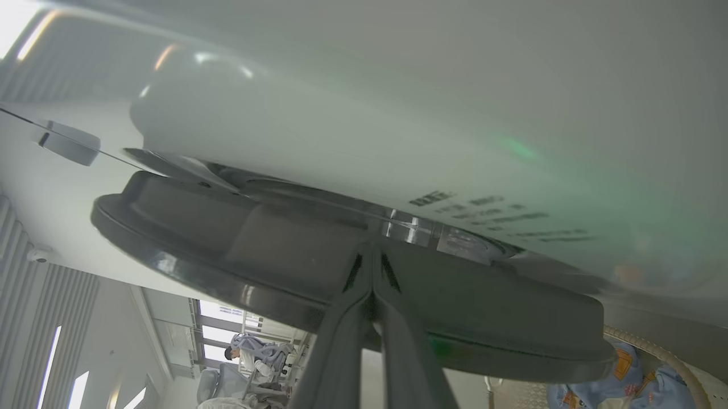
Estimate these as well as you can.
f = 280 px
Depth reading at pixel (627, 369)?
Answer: roughly 346 mm
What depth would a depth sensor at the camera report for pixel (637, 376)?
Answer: roughly 342 mm
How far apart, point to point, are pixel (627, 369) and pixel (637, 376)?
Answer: roughly 15 mm
